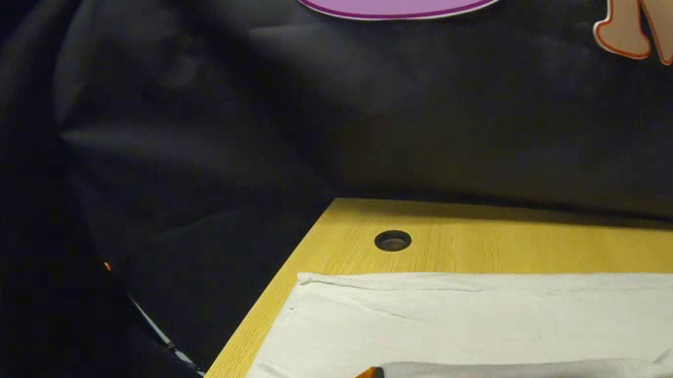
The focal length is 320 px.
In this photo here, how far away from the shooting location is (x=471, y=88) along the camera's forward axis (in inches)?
13.20

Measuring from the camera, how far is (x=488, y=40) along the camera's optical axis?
295mm

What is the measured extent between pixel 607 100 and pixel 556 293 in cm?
29.4

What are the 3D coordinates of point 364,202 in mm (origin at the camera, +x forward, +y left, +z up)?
(563, -50, -28)

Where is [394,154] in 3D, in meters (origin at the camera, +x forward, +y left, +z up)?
(0.437, -0.081, 0.058)

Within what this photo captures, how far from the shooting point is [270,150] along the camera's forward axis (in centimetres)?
49.0

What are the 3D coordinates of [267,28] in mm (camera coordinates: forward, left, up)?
(356, 99, 243)

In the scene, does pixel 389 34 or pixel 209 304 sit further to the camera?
pixel 209 304

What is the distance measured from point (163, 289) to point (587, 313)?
2.284 feet

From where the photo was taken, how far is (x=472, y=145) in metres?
0.384

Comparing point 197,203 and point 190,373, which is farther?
point 190,373

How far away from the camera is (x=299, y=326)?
30.3 cm

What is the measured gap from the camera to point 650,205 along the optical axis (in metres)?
0.314

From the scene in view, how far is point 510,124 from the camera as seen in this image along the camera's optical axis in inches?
13.61

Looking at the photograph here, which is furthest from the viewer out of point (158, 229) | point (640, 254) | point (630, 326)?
point (158, 229)

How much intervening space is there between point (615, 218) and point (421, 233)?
14.09 inches

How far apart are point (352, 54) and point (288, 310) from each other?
0.353 m

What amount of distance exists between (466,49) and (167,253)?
23.17 inches

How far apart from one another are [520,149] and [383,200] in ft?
0.883

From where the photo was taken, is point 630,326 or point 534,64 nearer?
point 630,326

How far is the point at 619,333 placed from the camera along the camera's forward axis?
18.5 centimetres

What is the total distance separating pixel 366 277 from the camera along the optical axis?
1.180 feet

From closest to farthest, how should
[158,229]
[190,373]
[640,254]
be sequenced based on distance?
1. [640,254]
2. [158,229]
3. [190,373]
